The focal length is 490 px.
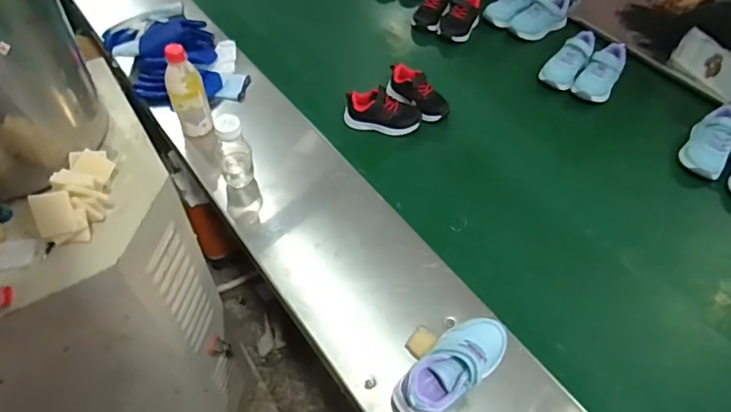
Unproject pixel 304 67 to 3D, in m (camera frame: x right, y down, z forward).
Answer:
(-0.135, -0.308, 1.091)

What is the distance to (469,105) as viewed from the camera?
3.397 feet

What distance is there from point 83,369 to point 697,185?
3.653 ft

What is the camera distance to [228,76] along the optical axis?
1.03 meters

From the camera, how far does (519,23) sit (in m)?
1.20

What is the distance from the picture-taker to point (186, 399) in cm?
90.3

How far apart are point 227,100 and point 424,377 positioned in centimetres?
67.2

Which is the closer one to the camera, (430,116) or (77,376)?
(77,376)

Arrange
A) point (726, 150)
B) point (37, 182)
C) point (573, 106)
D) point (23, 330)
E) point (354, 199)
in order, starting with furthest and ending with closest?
point (573, 106) → point (726, 150) → point (354, 199) → point (37, 182) → point (23, 330)

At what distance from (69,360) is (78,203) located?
0.22 meters

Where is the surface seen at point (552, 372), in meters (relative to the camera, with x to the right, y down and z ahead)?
(0.268, 0.239, 0.701)

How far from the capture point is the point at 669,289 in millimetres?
800

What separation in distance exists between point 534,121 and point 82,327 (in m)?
0.92

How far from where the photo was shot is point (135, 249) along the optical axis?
59.0cm

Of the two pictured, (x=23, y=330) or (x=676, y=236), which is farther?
(x=676, y=236)

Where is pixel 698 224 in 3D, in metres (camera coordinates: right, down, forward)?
(0.630, 0.034, 0.924)

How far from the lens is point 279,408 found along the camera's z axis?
1.27 meters

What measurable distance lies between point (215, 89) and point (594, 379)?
0.85 metres

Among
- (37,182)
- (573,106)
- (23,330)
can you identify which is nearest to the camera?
(23,330)

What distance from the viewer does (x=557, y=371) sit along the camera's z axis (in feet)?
2.30

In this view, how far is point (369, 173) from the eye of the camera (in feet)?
3.04

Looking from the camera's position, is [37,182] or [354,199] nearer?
[37,182]

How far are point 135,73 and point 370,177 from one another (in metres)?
0.56
